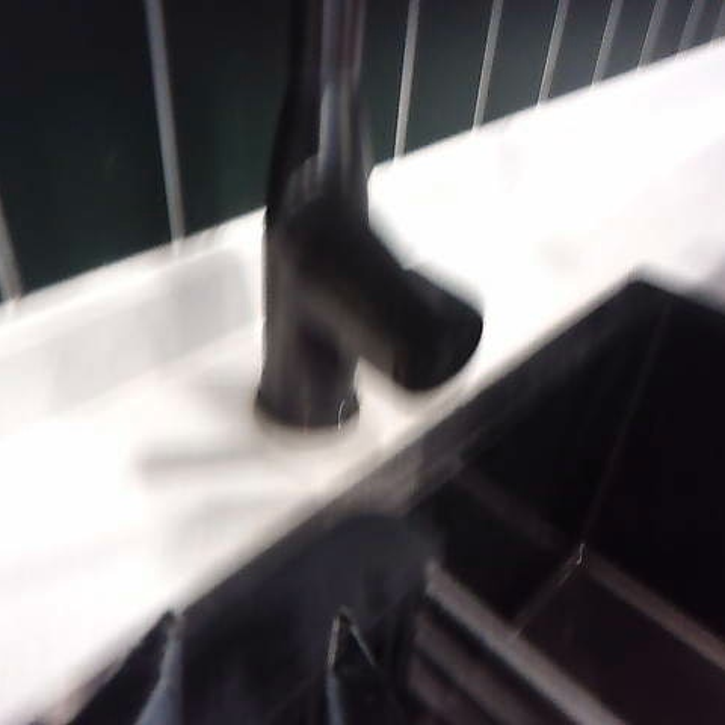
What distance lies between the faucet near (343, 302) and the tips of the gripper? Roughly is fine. Approx. 16 centimeters
